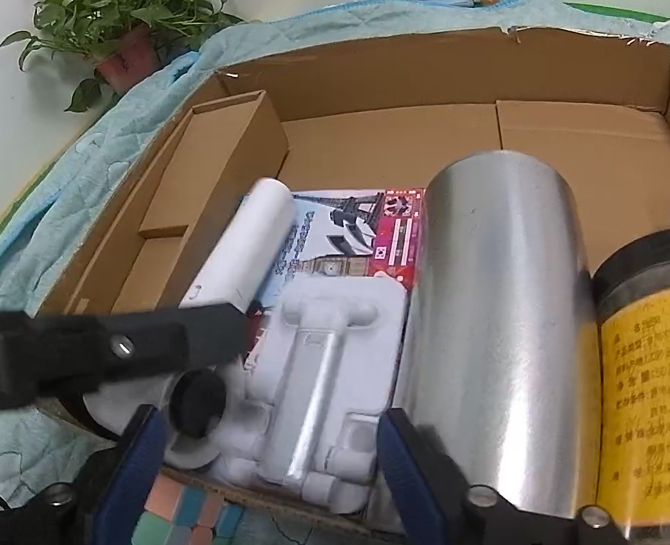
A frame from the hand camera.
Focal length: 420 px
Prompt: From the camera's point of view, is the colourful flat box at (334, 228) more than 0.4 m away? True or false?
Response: false

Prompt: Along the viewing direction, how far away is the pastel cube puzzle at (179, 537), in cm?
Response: 13.8 cm

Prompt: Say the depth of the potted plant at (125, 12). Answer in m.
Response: 0.585 m

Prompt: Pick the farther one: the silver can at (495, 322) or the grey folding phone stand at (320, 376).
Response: the grey folding phone stand

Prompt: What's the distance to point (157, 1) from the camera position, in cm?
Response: 62.6 cm

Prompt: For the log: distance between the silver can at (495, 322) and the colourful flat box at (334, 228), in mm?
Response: 127 mm

